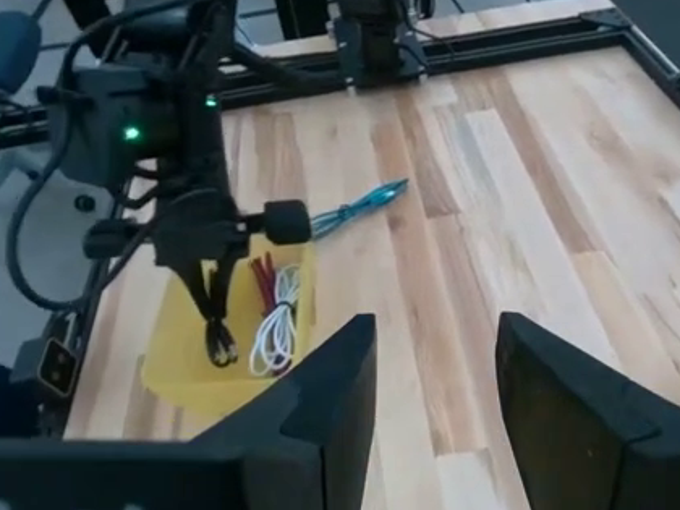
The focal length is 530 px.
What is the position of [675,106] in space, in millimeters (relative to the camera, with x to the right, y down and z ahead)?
(445, -197, 650)

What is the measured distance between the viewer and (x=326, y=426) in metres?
0.063

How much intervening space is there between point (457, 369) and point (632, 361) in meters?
0.153

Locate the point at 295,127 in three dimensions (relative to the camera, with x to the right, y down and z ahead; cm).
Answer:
(-6.1, -18.3, 75.5)

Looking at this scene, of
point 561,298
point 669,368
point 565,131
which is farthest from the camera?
point 565,131

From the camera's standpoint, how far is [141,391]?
19.97 inches

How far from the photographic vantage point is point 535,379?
0.266 feet

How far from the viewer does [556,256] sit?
1.731 feet

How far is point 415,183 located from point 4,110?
26.64 inches

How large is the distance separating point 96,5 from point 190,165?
405mm

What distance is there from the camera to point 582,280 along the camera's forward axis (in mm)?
503

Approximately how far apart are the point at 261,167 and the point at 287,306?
275 mm

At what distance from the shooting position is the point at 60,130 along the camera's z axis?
14.78 inches

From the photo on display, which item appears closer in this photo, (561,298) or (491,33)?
(561,298)

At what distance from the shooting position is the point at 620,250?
1.699 ft

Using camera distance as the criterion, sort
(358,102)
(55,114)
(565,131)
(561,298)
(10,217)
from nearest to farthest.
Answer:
(55,114)
(561,298)
(565,131)
(358,102)
(10,217)

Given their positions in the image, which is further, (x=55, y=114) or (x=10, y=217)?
(x=10, y=217)

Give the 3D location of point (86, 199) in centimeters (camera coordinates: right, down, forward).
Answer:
(-96.9, -21.3, 210.7)

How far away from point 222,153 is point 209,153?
0.046 feet

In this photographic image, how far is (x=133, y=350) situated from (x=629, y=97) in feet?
2.250

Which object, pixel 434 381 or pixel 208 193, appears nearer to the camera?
pixel 208 193

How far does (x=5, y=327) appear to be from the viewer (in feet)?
6.010

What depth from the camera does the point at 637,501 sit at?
54 mm
